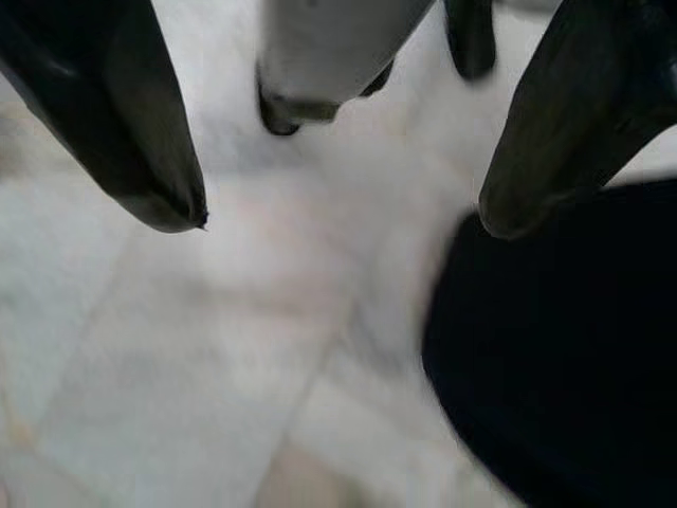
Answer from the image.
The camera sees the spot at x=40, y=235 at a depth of 22.0 in.
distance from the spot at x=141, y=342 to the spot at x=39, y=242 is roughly 7.3 in
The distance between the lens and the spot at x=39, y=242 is 22.0 in.
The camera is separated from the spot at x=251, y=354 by 24.6 in.
